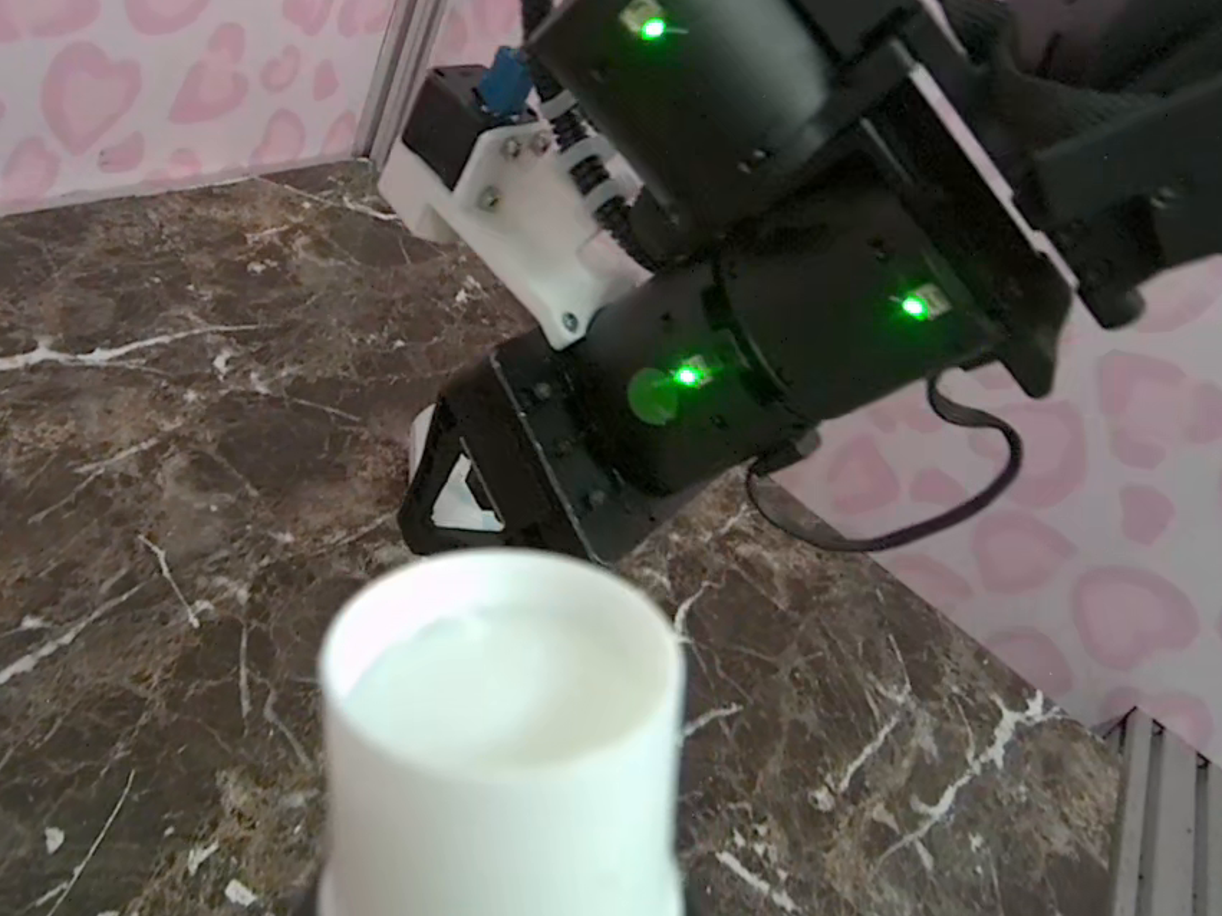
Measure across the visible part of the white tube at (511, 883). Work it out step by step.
Real span: about 2.3 cm
Opposite edges: (322, 882), (678, 884)
Apparent span = sqrt((678 - 322)^2 + (884 - 882)^2) = 356 px
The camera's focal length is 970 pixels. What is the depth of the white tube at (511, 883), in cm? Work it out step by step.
Distance from the camera = focal length * real span / apparent span = 970 * 2.3 / 356 = 6.3 cm
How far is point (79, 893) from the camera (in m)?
0.333
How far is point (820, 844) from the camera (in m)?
0.467
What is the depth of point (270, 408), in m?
0.559
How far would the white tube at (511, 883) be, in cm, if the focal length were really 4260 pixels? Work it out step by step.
Distance from the camera = focal length * real span / apparent span = 4260 * 2.3 / 356 = 27.5 cm
